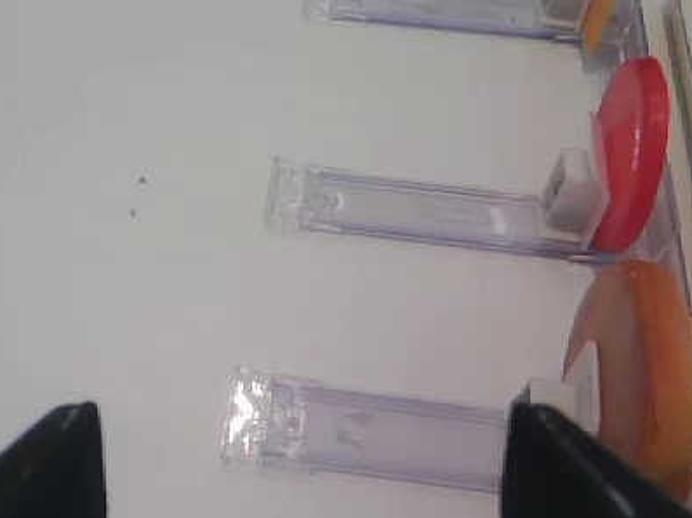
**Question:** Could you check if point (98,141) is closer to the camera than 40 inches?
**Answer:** yes

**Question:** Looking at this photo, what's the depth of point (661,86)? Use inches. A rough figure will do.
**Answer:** 13 inches

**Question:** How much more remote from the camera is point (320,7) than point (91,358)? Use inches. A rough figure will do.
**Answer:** 5 inches

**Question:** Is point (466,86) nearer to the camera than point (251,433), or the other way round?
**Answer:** point (251,433)

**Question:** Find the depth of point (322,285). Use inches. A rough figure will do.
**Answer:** 15 inches

